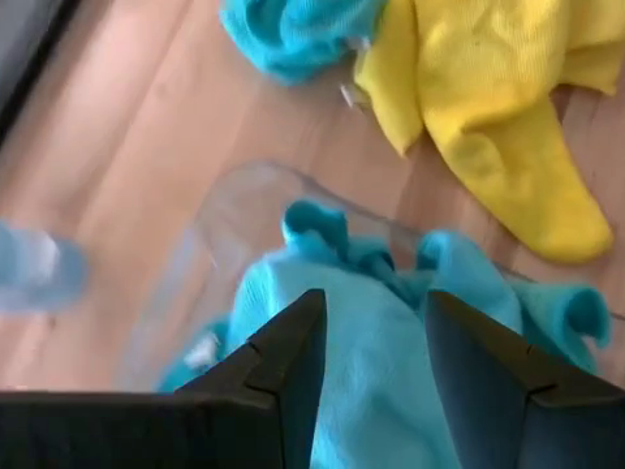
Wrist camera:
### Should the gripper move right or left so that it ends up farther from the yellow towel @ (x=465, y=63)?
Left

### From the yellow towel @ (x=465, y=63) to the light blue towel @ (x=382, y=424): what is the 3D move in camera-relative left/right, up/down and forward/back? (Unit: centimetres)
Left: 7.1 cm, then down: 18.6 cm, then back: 14.5 cm

